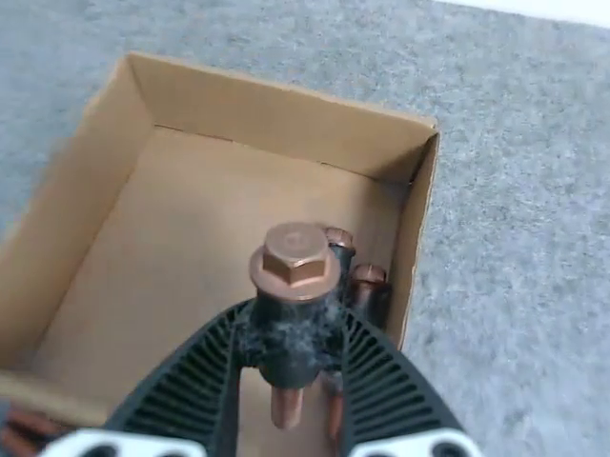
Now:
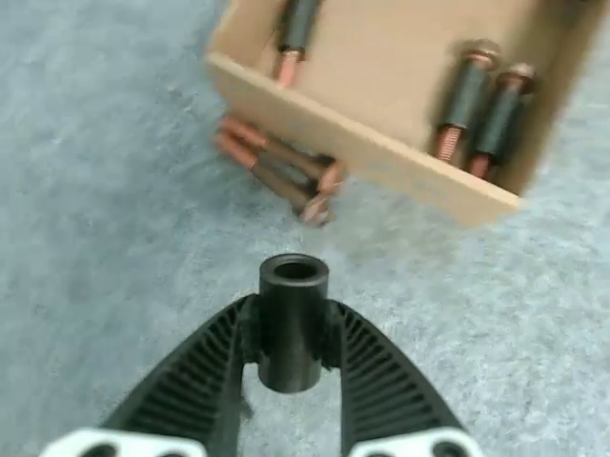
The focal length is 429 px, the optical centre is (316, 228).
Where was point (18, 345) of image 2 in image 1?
out of view
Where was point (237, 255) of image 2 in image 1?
out of view
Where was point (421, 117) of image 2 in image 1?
hidden
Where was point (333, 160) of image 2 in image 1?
hidden
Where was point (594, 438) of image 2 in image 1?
out of view
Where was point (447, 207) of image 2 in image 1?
out of view
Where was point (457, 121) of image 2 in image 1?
hidden
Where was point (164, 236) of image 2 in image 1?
out of view
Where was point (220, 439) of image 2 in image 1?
on the gripper
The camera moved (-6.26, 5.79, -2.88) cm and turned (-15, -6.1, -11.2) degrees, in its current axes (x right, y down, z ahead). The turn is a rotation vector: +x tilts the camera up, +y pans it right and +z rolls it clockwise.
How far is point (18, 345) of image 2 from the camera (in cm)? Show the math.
Same point in image 1: out of view, so can't triangulate
Estimated depth ≈ 21.8 cm
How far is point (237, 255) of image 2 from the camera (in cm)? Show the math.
Same point in image 1: out of view, so can't triangulate
Estimated depth ≈ 22.7 cm
